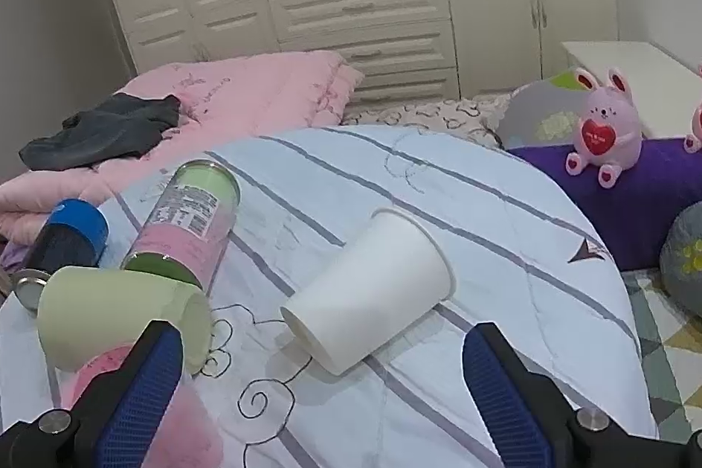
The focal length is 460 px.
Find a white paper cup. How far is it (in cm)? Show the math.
Location: (393, 273)
Edge pixels: (338, 253), (398, 334)
Size in pixels = sqrt((398 - 338)^2 + (334 - 253)^2) = 101 px
Real size ≈ 5.7 cm
Depth = focal length * real size / size in pixels = 460 * 5.7 / 101 = 26.0 cm
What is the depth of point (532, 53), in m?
1.79
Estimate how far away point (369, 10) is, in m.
1.83
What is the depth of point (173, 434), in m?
0.18
